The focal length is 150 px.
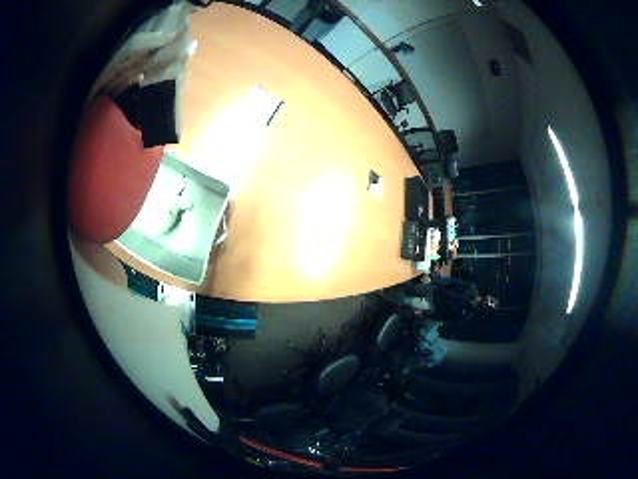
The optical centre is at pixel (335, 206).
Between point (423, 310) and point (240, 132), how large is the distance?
2472mm

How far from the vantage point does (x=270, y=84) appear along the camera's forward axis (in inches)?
20.34

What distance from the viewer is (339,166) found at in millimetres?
765

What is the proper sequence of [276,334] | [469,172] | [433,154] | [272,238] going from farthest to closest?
[469,172] > [433,154] > [276,334] > [272,238]

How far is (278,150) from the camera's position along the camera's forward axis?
53.9 centimetres

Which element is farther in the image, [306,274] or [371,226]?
[371,226]

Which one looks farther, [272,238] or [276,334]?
[276,334]

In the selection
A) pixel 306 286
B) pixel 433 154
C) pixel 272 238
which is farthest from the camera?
pixel 433 154

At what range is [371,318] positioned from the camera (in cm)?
200.6

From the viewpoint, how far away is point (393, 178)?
1204 millimetres

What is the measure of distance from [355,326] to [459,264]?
339.4 centimetres

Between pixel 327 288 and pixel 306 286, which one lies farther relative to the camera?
pixel 327 288

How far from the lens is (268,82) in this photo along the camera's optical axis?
1.672ft

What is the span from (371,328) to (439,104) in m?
4.385

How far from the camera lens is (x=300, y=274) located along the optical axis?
0.551 m

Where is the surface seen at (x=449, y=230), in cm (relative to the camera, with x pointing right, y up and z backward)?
(134.5, -32.0, -149.9)

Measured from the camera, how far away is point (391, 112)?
2208 mm

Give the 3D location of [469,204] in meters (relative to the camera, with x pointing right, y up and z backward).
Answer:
(4.205, -0.026, -3.719)

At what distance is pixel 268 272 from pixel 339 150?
66.6 centimetres

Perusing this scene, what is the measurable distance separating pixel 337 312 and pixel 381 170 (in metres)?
1.693

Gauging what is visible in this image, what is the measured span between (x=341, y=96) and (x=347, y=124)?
8.57 inches

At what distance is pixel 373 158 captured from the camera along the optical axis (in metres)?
1.013

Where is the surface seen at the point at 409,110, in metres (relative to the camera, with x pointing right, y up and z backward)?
(1.533, 1.966, -2.626)
